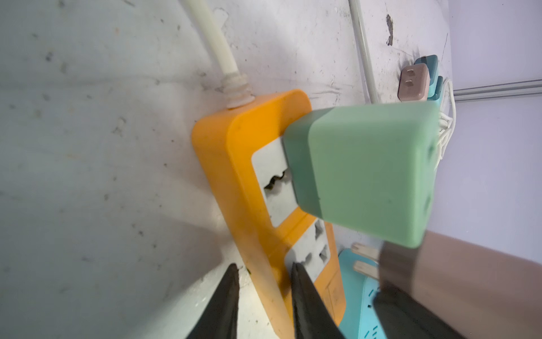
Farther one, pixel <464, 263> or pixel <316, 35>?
pixel <316, 35>
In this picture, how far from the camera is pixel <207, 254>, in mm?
98
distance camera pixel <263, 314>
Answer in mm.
131
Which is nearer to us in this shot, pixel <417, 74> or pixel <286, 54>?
pixel <286, 54>
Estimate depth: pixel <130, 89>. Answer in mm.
69
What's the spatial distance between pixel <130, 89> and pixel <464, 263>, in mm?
133
